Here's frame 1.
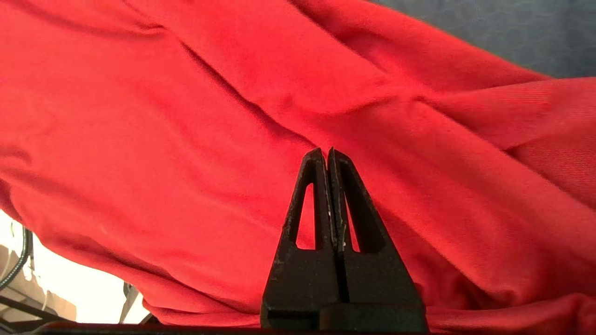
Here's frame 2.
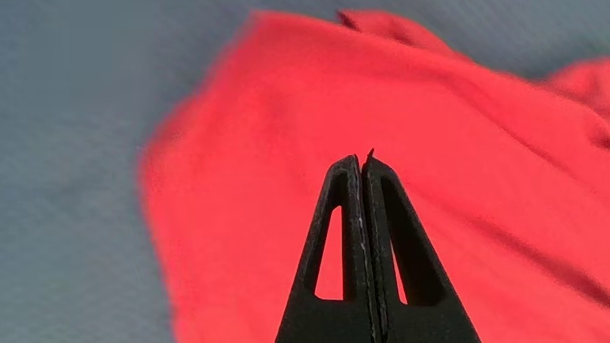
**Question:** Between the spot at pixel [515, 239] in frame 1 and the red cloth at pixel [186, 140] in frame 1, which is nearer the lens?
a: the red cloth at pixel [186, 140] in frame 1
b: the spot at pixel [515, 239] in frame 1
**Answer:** b

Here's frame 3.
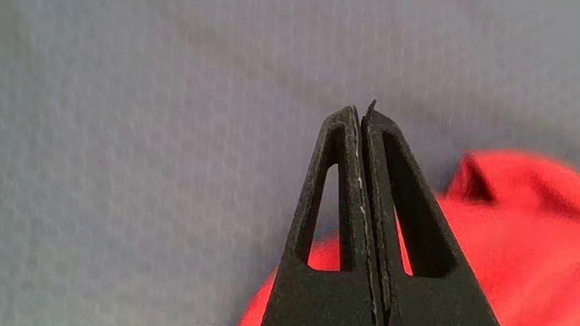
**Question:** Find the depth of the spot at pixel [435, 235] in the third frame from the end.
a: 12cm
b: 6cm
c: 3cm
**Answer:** a

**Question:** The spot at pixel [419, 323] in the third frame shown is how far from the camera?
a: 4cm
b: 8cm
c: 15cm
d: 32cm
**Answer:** b

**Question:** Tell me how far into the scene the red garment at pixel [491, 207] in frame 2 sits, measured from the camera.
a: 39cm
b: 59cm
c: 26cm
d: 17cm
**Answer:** c

